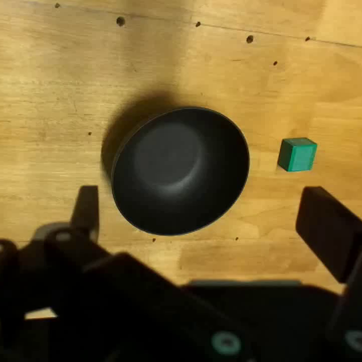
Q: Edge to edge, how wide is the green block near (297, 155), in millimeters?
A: Somewhere near 46 millimeters.
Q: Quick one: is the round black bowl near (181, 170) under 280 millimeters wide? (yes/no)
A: yes
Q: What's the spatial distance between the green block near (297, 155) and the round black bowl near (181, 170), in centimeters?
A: About 15.5 centimeters.
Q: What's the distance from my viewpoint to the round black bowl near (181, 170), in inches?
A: The depth is 19.1 inches.
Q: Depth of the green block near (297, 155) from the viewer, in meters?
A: The depth is 0.487 meters.
